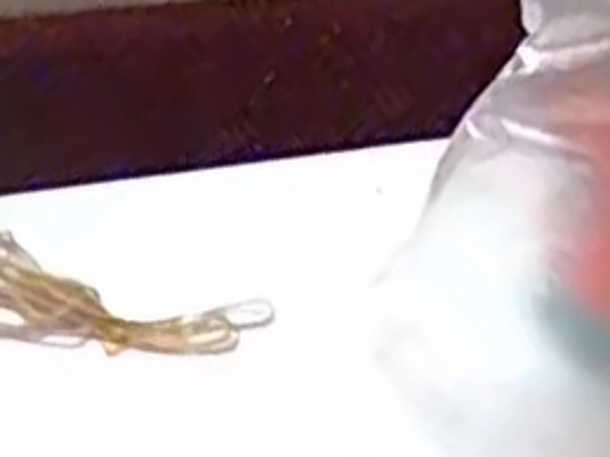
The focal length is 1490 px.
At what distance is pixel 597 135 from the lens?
1.836 ft

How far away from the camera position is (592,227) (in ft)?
1.905

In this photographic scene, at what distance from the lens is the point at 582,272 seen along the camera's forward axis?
592 mm

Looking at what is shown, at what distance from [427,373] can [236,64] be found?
16.95 inches

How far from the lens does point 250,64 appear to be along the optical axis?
1.016 m

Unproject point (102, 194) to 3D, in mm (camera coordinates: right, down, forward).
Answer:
(-97, -17, 707)

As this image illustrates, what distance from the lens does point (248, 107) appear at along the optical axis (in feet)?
3.393

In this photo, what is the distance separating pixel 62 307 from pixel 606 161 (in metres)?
0.225

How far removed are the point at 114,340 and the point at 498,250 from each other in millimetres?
159

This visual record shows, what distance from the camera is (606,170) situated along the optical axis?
56.5cm

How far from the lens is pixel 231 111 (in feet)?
3.386

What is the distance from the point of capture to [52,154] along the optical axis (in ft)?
3.166

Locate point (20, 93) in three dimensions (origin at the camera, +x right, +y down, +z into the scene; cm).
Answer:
(-18.1, -8.7, 94.0)

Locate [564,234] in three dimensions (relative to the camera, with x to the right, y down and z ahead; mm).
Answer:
(97, 3, 586)

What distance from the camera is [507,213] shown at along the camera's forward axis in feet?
1.934

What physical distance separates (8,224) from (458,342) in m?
0.213
